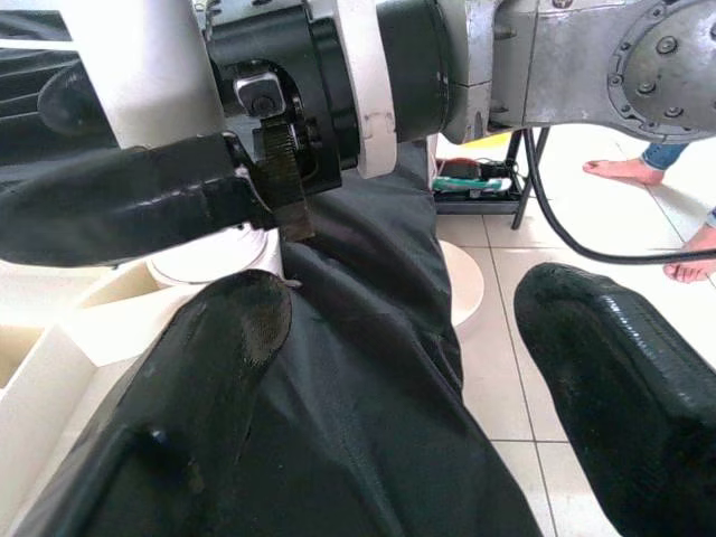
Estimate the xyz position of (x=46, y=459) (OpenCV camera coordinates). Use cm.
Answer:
(-12.0, 7.1, 17.2)

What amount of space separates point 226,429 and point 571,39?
126 mm

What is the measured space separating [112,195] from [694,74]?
14.9 cm

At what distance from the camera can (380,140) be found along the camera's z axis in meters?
0.117

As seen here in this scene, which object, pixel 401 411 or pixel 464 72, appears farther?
pixel 401 411

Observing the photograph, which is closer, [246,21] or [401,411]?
[246,21]

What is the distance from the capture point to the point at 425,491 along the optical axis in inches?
6.88

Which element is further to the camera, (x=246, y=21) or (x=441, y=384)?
(x=441, y=384)

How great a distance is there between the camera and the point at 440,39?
0.375 feet

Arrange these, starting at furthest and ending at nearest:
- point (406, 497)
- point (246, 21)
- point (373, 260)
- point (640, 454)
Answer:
point (373, 260), point (406, 497), point (246, 21), point (640, 454)

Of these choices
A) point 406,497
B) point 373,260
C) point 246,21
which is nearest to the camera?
point 246,21

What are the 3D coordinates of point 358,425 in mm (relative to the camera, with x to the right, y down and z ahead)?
(-2, 64, 190)

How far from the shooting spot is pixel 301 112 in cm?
10.9

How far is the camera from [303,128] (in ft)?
0.372

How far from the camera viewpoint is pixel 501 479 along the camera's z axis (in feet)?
0.595

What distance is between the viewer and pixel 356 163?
12.5 centimetres

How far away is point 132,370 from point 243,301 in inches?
0.89

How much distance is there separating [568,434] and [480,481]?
0.383ft

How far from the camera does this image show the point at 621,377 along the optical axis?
0.215ft

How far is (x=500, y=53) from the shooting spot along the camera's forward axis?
12.4 cm

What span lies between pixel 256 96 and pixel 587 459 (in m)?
0.099

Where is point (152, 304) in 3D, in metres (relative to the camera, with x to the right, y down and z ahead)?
(-0.093, 0.015, 0.201)
